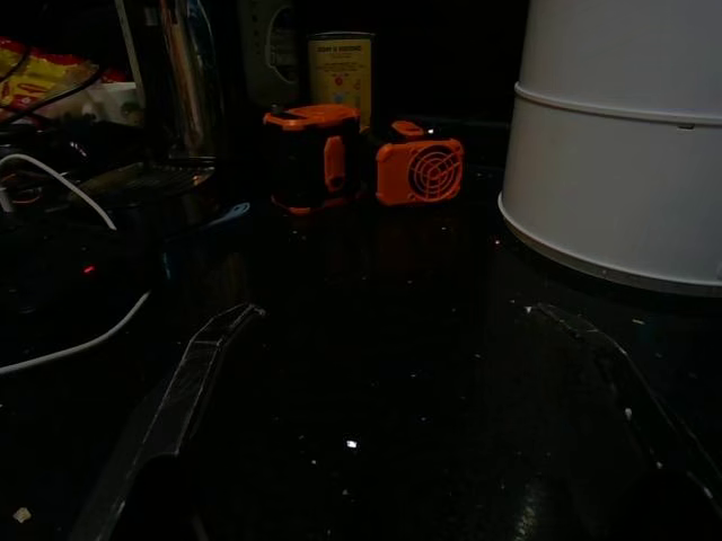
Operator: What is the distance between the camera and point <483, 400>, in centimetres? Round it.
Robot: 22 centimetres
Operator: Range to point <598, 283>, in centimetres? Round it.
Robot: 31 centimetres
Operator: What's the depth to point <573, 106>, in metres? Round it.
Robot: 0.29 metres
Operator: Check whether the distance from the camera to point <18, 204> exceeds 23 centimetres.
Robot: yes
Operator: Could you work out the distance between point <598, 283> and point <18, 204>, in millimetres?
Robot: 490 millimetres
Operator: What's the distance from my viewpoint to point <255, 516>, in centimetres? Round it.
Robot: 17 centimetres
